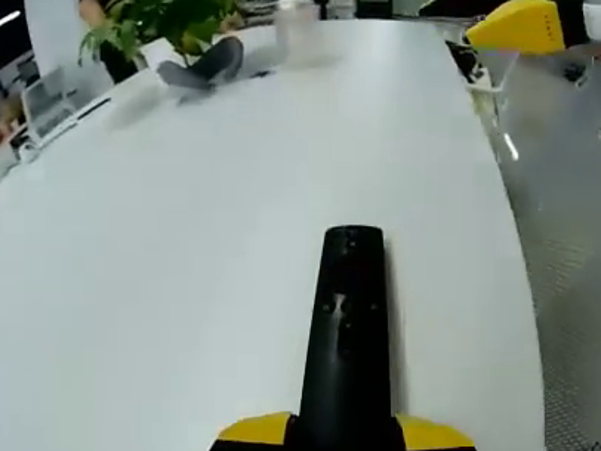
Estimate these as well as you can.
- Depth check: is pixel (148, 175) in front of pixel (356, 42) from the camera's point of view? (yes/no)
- Yes
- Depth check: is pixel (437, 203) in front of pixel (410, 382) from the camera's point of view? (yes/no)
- No
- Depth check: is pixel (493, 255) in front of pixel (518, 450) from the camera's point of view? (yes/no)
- No
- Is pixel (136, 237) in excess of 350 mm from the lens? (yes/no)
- No
